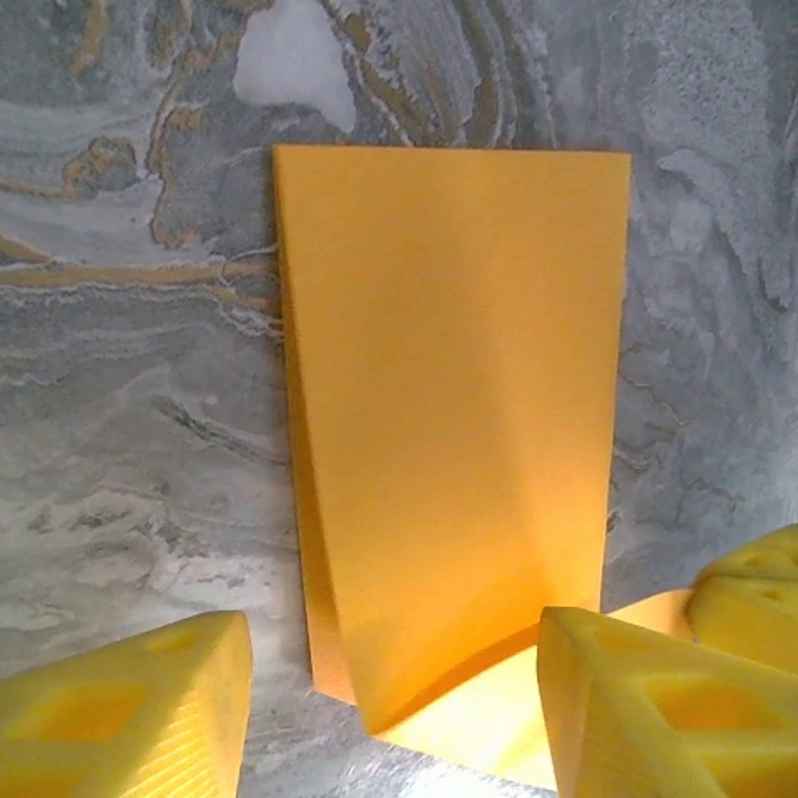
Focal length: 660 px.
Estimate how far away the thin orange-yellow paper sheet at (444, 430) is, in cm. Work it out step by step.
Actual span ≈ 12.2 cm
Edge pixels: (435, 754), (452, 151)
Span in pixels = sqrt((452 - 435)^2 + (754 - 151)^2) = 603 px
Depth = focal length * actual span / span in pixels = 660 * 12.2 / 603 = 13.4 cm
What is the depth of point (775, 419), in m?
0.268
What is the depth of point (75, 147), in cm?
8.0
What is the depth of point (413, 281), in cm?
11.8
